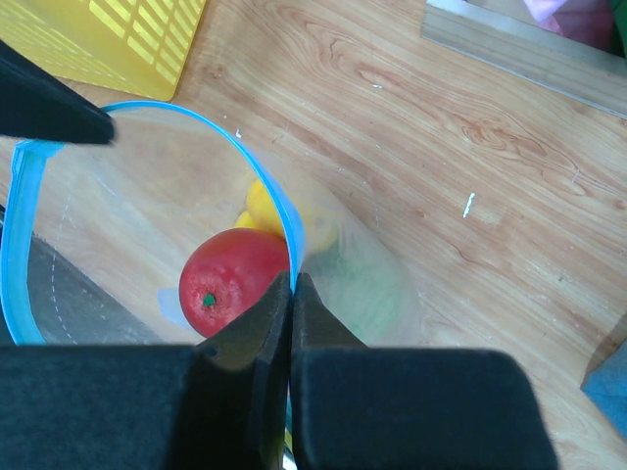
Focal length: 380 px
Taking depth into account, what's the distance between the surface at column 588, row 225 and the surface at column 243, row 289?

The distance is about 32.7cm.

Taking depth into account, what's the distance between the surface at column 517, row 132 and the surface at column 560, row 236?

The distance is about 10.8cm.

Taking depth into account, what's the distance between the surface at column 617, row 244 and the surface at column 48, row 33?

The distance is about 51.5cm.

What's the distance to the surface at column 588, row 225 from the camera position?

The surface at column 588, row 225 sits about 35.2cm away.

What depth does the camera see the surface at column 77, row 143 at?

Estimated at 15.5cm.

